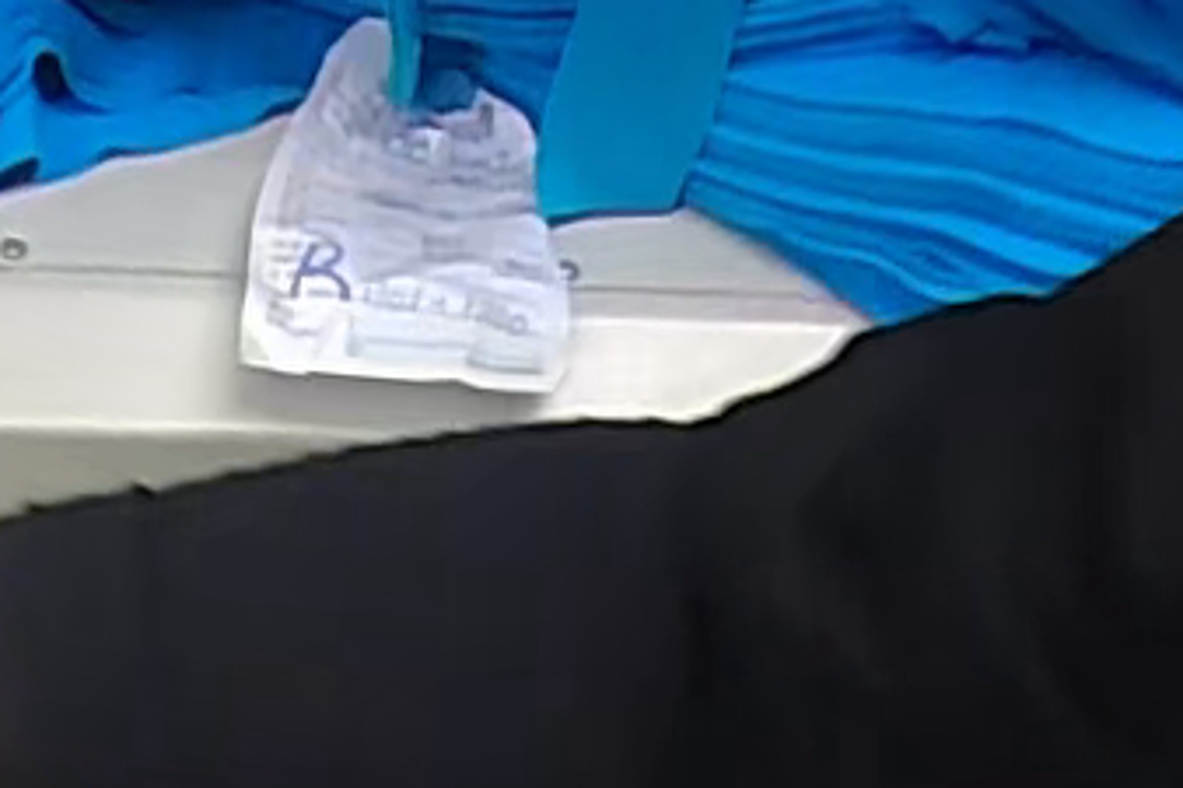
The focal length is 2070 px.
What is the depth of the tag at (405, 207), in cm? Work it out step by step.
Edges: (379, 19), (379, 381)
True span ≈ 8.9 cm
Apparent span = 381 - 19 = 362 px
Distance from the camera = focal length · true span / apparent span = 2070 · 8.9 / 362 = 50.9 cm
